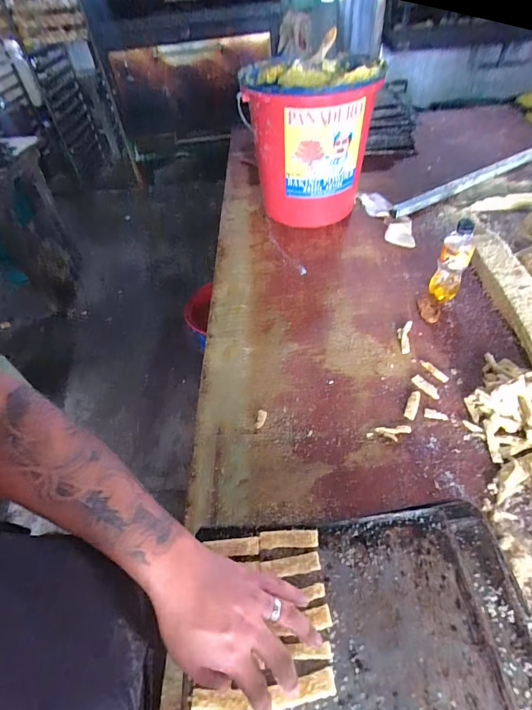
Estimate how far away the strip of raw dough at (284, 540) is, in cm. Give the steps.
Edge pixels: (258, 541), (318, 538)
Physical size ≈ 7.6 cm
Size in pixels = √((318 - 258)² + (541 - 538)²) = 60 px
Focal length ≈ 370 px
Depth = focal length × physical size / size in pixels = 370 × 7.6 / 60 = 46.9 cm
